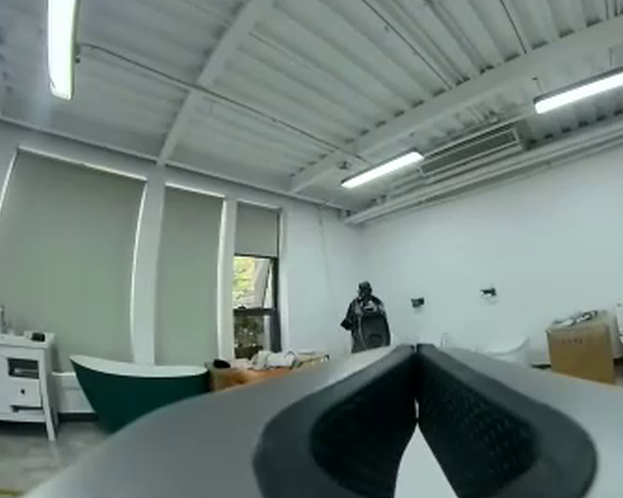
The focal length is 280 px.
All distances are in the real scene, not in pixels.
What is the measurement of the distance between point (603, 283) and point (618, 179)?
1.182 m

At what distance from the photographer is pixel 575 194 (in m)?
2.108

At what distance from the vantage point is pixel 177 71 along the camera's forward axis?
2.018 m

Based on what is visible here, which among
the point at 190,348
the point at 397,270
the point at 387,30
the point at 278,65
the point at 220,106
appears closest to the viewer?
the point at 387,30

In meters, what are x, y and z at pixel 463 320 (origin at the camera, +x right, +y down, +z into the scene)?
(1.887, 0.989, 3.213)

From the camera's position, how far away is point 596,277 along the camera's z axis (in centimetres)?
192.9

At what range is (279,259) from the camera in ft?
13.259

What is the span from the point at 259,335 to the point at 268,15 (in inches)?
141.80

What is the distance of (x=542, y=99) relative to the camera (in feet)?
4.774

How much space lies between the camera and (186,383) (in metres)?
2.593

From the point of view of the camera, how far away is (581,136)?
5.863 ft

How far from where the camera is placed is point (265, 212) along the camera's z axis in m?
4.084

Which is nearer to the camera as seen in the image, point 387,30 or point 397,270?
point 387,30

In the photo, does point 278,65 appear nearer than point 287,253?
Yes

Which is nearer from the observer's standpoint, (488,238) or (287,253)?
(488,238)

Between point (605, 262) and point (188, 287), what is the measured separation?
15.207ft

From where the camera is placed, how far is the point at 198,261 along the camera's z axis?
348.5cm

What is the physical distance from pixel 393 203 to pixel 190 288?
2.793 meters

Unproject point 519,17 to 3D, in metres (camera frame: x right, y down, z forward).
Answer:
(1.279, -1.577, 1.127)

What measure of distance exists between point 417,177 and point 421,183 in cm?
10.3

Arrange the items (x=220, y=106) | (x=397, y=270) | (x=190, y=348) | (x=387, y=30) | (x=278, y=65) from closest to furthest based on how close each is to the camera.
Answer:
(x=387, y=30) → (x=278, y=65) → (x=220, y=106) → (x=190, y=348) → (x=397, y=270)

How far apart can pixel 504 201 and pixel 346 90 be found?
2.340 meters

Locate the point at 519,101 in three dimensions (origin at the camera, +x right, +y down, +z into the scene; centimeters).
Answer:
(190.5, -142.0, 191.4)
